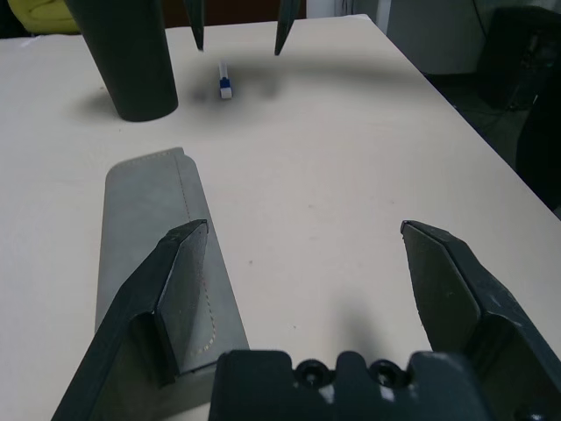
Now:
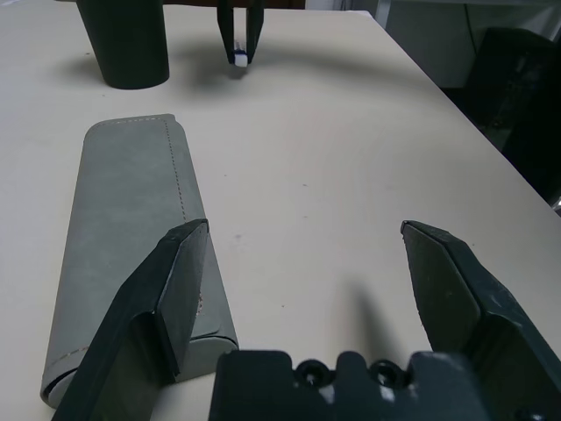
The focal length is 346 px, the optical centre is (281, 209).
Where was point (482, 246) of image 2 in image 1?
[483, 255]
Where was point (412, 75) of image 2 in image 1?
[412, 80]
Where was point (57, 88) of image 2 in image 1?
[76, 126]
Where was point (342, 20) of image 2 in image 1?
[341, 26]
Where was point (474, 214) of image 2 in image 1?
[475, 223]
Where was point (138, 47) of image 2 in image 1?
[146, 82]
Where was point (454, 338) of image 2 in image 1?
on the gripper
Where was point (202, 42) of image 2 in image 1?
[206, 63]
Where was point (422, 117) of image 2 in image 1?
[423, 125]
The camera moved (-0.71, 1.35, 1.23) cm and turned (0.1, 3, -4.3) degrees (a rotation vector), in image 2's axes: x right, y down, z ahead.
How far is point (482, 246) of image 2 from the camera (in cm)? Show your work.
Match in image 1: (483, 255)
Lens distortion: small
Corrected for the turn = (483, 255) rotated by (-0.1, -3, 4.3) degrees = (456, 268)
Parallax in x = 456 - 482 = -26 px
Pixels from centre = 456 - 281 = 175 px
Depth = (focal length * move right - pixels from centre * move ahead) / parallax = (346 * (-0.71) - 175 * 1.23) / (-26) = (-245.66 - 215.25) / (-26) = -460.91 / (-26) = 17.7 cm
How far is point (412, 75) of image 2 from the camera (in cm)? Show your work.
Match in image 1: (412, 80)
Lens distortion: small
Corrected for the turn = (412, 80) rotated by (-0.1, -3, 4.3) degrees = (401, 92)
Parallax in y = 92 - 75 = 17 px
Pixels from centre = 92 - 209 = -117 px
Depth = (focal length * move down - pixels from centre * move ahead) / parallax = (346 * 1.35 - (-117) * 1.23) / 17 = (467.1 - (-143.91)) / 17 = 611.01 / 17 = 35.9 cm
